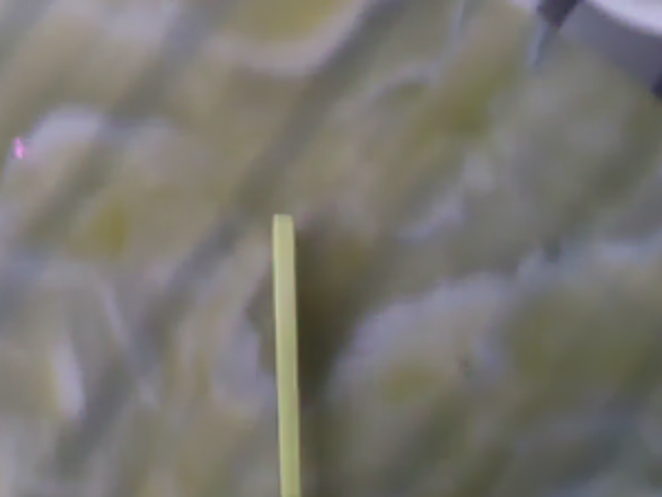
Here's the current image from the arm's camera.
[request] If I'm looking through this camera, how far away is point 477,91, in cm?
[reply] 27.8 cm.
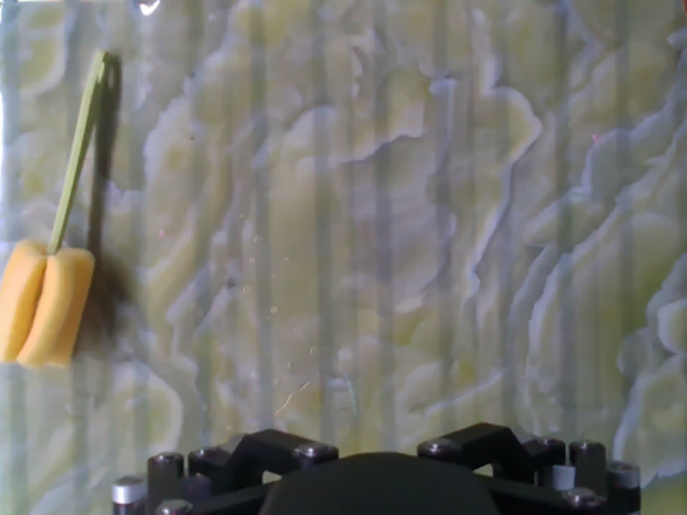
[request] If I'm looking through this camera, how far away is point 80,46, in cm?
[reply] 42.7 cm.
